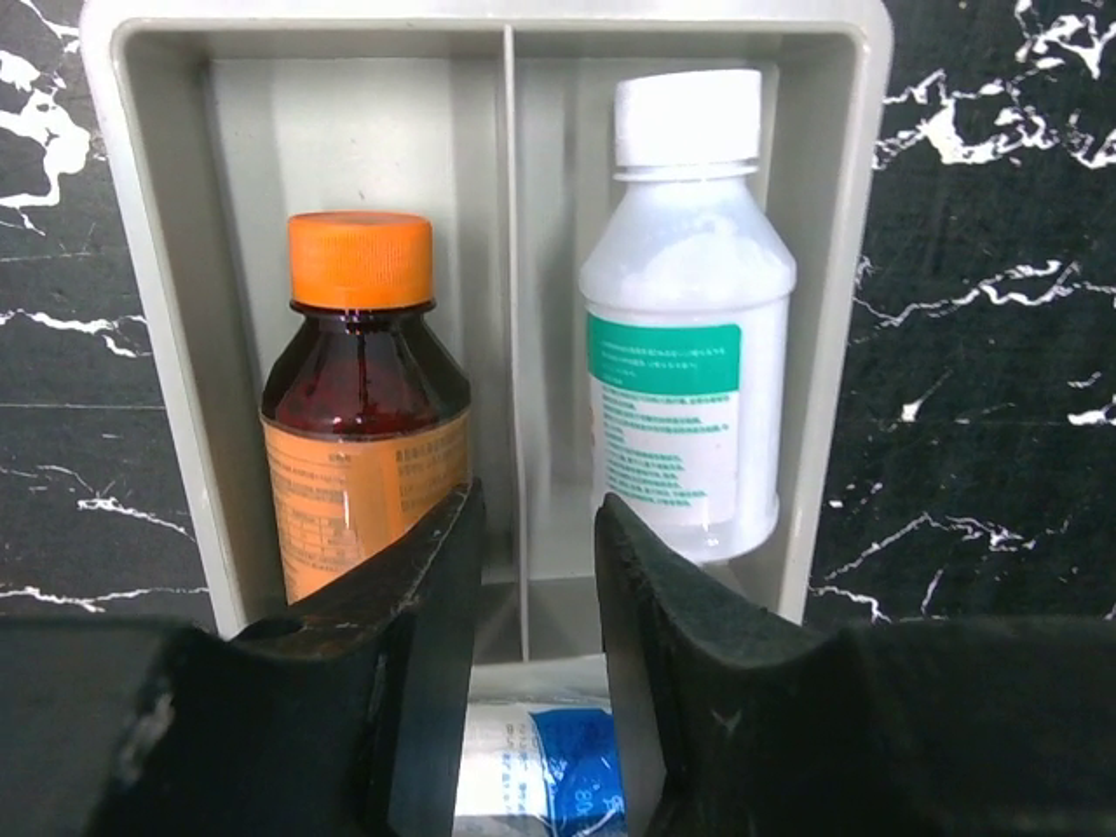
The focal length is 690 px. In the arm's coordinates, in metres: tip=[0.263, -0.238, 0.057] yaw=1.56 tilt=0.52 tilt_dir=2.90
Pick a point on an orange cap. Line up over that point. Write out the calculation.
Orange cap: pixel (354, 260)
Spot straight below the gripper: (527, 469)
Gap right in the image: about -0.034 m
Gap up in the image: about 0.054 m
Image right, in the arm's axes = (cos(yaw), sin(yaw)) = (cos(1.56), sin(1.56)) = (0.011, 1.000)
Image up, in the arm's axes = (-sin(yaw), cos(yaw)) = (-1.000, 0.011)
Move = gap right * image right + gap up * image up = -0.034 * (0.011, 1.000) + 0.054 * (-1.000, 0.011) = (-0.054, -0.033) m
Goal = tip + move = (0.263, -0.238) + (-0.054, -0.033) = (0.209, -0.271) m
Length of the move = sqrt((-0.054)^2 + (-0.033)^2) = 0.063 m
Already lined up (within 0.02 m)? 0.063 >= 0.02, so no
